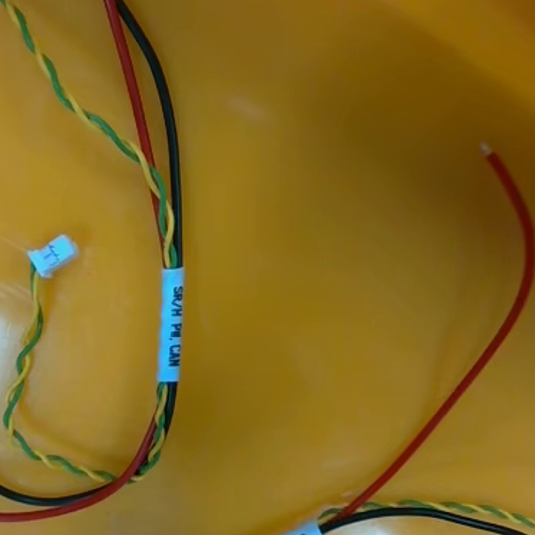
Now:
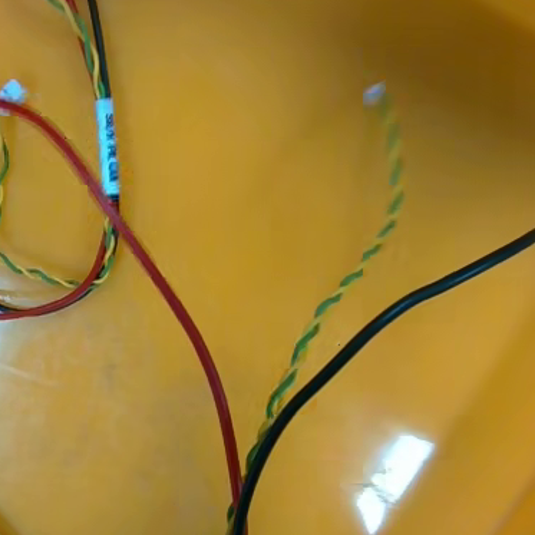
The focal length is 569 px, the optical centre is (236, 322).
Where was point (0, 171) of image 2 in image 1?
[30, 340]
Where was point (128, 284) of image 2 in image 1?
[172, 476]
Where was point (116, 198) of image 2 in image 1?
[174, 386]
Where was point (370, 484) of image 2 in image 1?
out of view
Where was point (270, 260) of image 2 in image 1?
[348, 459]
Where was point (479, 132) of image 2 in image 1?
out of view
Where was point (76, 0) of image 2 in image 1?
[154, 149]
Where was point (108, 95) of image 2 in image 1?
[179, 263]
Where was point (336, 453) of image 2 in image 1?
out of view
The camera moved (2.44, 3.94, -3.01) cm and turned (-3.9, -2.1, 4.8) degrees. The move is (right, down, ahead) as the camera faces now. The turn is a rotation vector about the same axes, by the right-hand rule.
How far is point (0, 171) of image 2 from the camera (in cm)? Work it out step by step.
In image 1: (30, 340)
Lens distortion: small
Corrected for the turn = (30, 340) rotated by (3.9, 2.1, -4.8) degrees = (54, 317)
Shift in y = 317 - 171 = 146 px
Pixels from centre = 317 - 322 = -5 px
Depth = (focal length * move down - pixels from centre * move ahead) / shift = (569 * 3.94 - (-5) * (-3.01)) / 146 = (2241.86 - 15.05) / 146 = 2226.81 / 146 = 15.3 cm
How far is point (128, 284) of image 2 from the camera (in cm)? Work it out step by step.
In image 1: (172, 476)
Lens distortion: small
Corrected for the turn = (172, 476) rotated by (3.9, 2.1, -4.8) degrees = (205, 439)
Shift in y = 439 - 284 = 155 px
Pixels from centre = 439 - 322 = 117 px
Depth = (focal length * move down - pixels from centre * move ahead) / shift = (569 * 3.94 - 117 * (-3.01)) / 155 = (2241.86 - (-352.17)) / 155 = 2594.03 / 155 = 16.7 cm
